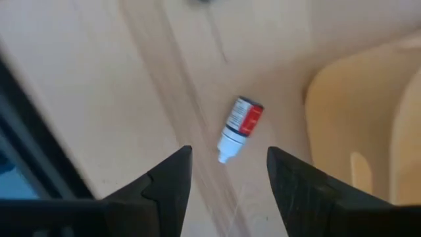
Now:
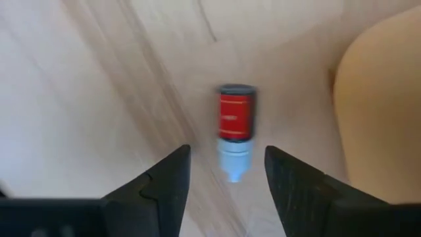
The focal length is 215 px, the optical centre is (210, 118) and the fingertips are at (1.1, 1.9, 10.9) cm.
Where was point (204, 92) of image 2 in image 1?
[218, 99]
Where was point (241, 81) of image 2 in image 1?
[244, 94]
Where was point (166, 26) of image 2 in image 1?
[196, 51]
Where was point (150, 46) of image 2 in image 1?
[183, 65]
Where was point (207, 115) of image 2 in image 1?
[217, 114]
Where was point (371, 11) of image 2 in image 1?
[332, 50]
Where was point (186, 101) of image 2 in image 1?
[204, 104]
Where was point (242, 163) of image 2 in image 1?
[238, 148]
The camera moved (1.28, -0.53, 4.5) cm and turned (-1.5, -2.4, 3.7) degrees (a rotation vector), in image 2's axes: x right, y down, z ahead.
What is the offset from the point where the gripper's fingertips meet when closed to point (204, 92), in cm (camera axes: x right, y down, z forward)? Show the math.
Match in image 1: (218, 99)
Lens distortion: small
Without the rotation = (218, 99) rotated by (1.5, 2.4, -3.7) degrees = (226, 92)
Disparity in x = 226 - 204 = 22 px
Pixels from centre = 226 - 210 = 16 px
Depth = (focal length * move right - pixels from centre * move ahead) / disparity = (215 * 1.28 - 16 * 4.5) / 22 = (275.2 - 72) / 22 = 203.2 / 22 = 9.2 cm
Right of the camera = (x - centre x) * depth / focal length = (204 - 210) * 9.2 / 215 = -0.3 cm
Down from the camera = (y - centre y) * depth / focal length = (92 - 118) * 9.2 / 215 = -1.1 cm
From the fingertips = (right, down, depth) - fingertips = (-0.3, -1.1, 9.2) - (1.1, 1.9, 10.9) = (-1.4, -3.0, -1.7) cm
Is that point where the fingertips would close? no
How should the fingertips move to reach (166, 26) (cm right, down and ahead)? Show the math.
Match in image 1: (196, 51)
Lens distortion: small
Without the rotation = (196, 51) rotated by (1.5, 2.4, -3.7) degrees = (200, 46)
Disparity in x = 200 - 166 = 34 px
Pixels from centre = 200 - 210 = -10 px
Depth = (focal length * move right - pixels from centre * move ahead) / disparity = (215 * 1.28 - (-10) * 4.5) / 34 = (275.2 - (-45)) / 34 = 320.2 / 34 = 9.4 cm
Right of the camera = (x - centre x) * depth / focal length = (166 - 210) * 9.4 / 215 = -1.9 cm
Down from the camera = (y - centre y) * depth / focal length = (26 - 118) * 9.4 / 215 = -4.0 cm
From the fingertips = (right, down, depth) - fingertips = (-1.9, -4.0, 9.4) - (1.1, 1.9, 10.9) = (-3.0, -5.9, -1.5) cm
Is that point where the fingertips would close? no
